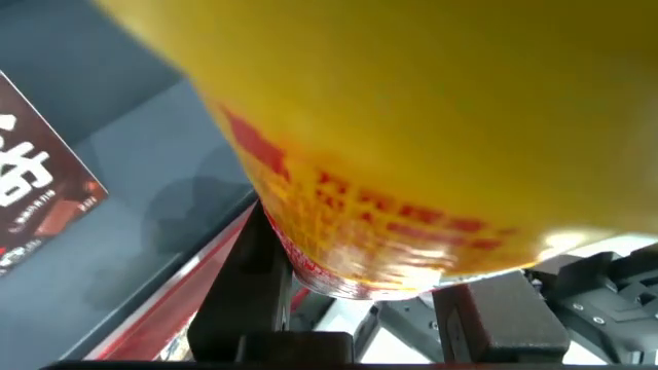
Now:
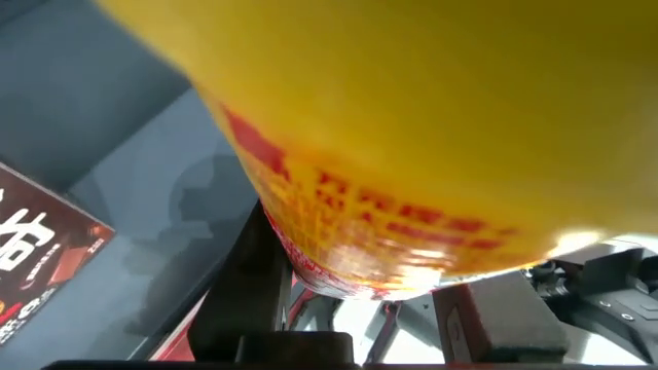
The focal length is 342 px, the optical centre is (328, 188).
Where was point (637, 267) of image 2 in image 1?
[607, 268]
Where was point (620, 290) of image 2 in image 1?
[590, 292]
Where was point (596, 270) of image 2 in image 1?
[570, 274]
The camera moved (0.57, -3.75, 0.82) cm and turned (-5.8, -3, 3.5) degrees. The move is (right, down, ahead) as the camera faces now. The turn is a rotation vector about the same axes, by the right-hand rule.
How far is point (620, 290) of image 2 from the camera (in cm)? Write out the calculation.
Match in image 1: (590, 292)
Lens distortion: small
Corrected for the turn = (590, 292) rotated by (5.8, 3, -3.5) degrees = (618, 242)
Shift in y = 242 - 290 = -48 px
Pixels from centre = 242 - 188 = 54 px
Depth = (focal length * move down - pixels from centre * move ahead) / shift = (342 * (-3.75) - 54 * 0.82) / (-48) = (-1282.5 - 44.28) / (-48) = -1326.78 / (-48) = 27.6 cm
